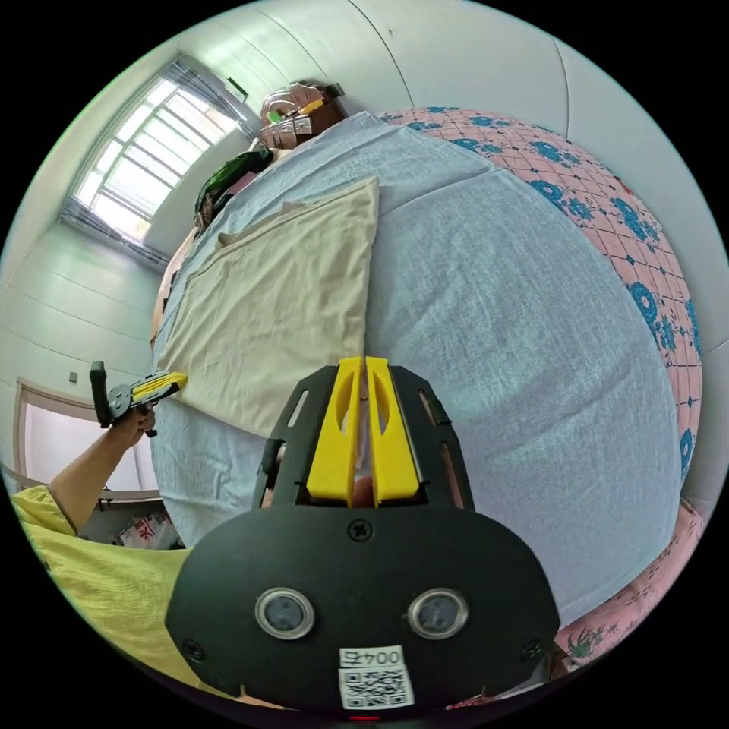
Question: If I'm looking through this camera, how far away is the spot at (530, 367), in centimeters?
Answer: 13.8 cm.

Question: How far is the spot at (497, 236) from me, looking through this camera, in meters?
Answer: 0.167 m.

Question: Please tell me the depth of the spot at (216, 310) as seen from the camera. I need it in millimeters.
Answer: 326 mm.

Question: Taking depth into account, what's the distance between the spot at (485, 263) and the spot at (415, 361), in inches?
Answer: 4.7 in.

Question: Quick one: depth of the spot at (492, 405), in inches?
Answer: 5.7 in.

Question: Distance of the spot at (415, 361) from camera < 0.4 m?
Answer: Yes.

